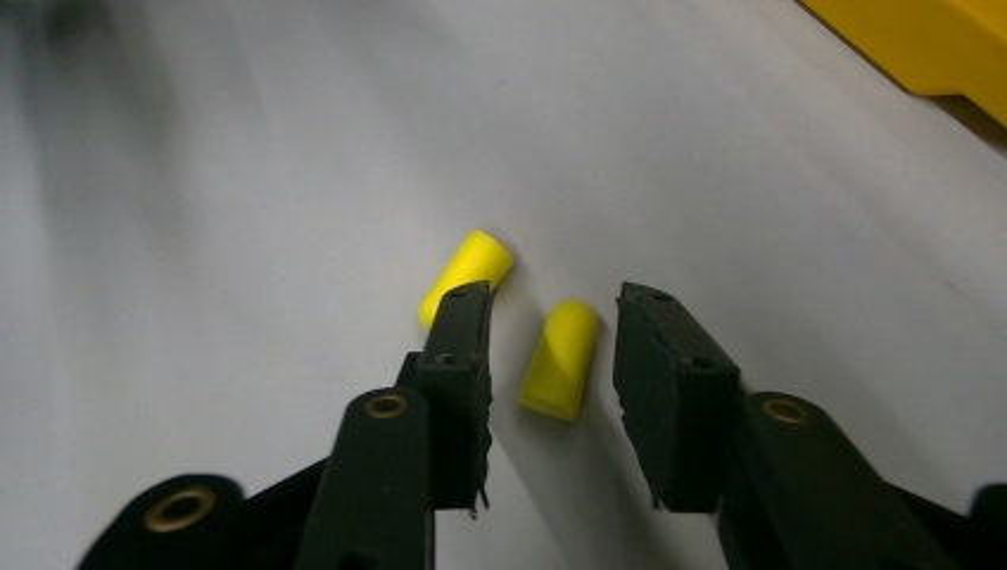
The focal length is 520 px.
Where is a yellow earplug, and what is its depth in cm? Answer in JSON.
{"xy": [549, 397], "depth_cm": 10.1}
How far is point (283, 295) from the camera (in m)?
0.130
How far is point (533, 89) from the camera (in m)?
0.150
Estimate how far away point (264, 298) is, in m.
0.131
